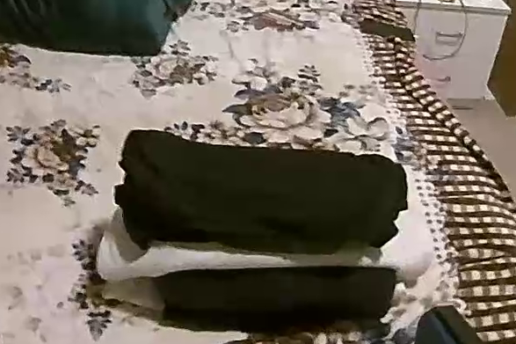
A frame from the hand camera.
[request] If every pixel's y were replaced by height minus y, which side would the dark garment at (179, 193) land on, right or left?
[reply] Left.
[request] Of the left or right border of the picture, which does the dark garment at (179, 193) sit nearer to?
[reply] Left.
